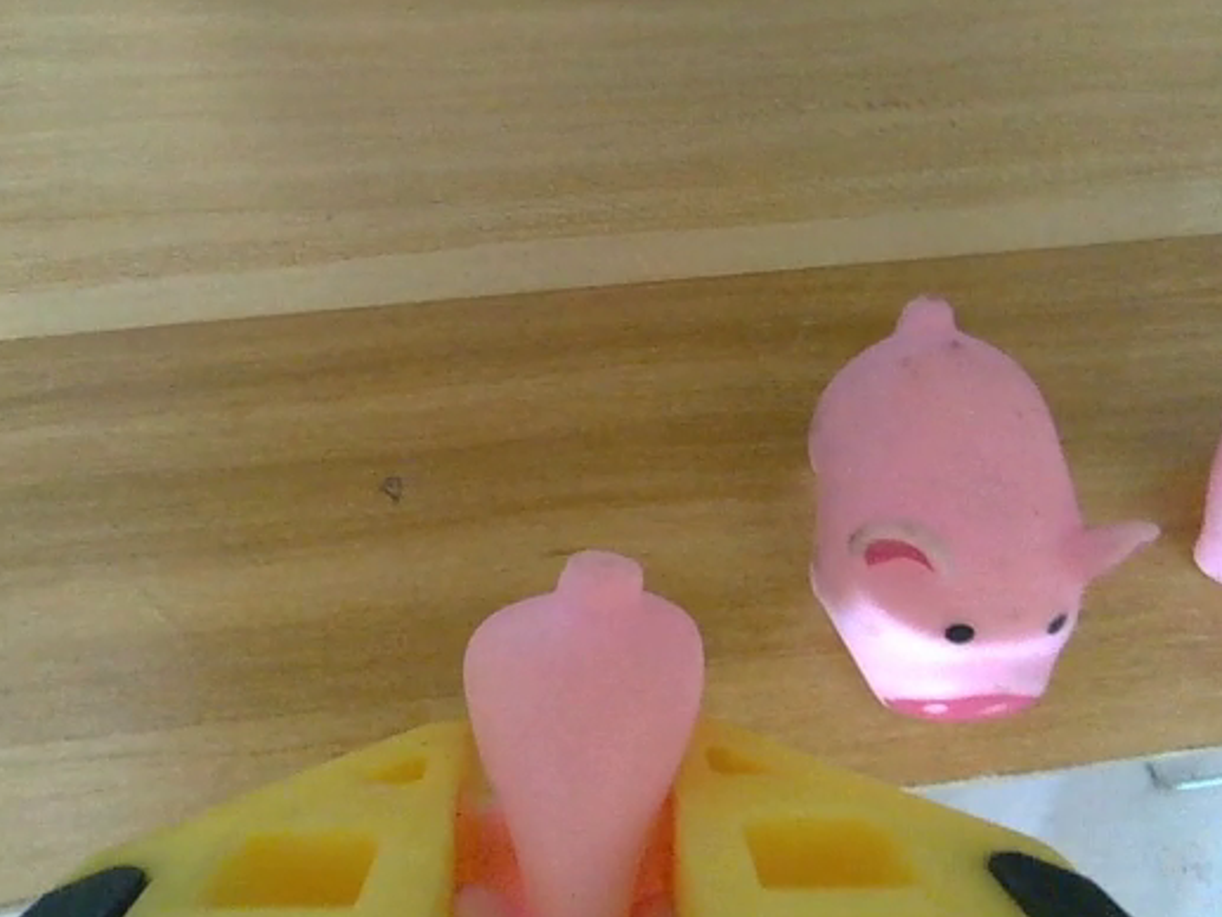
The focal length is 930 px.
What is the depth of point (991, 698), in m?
0.106
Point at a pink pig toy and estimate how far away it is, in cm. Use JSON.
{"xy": [956, 561], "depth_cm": 10.5}
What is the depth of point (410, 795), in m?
0.074
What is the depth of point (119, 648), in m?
0.119
